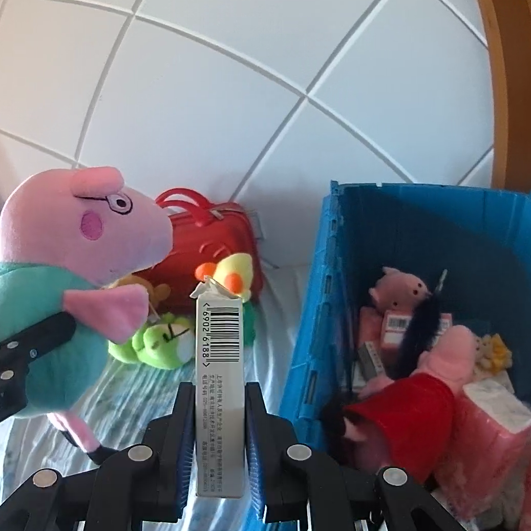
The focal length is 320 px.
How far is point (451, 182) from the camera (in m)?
0.611
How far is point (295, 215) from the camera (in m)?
0.763
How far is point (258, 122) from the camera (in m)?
0.620
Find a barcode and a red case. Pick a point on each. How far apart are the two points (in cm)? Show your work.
Barcode: at (224, 330), depth ≈ 11.2 cm
Red case: at (209, 233), depth ≈ 63.9 cm
Difference in the image plane ≈ 16.0 cm
Depth difference = 63.9 − 11.2 = 52.7 cm
Total distance = √(difference in the image plane² + depth difference²) = √(16.0² + 52.7²) = 55.1 cm
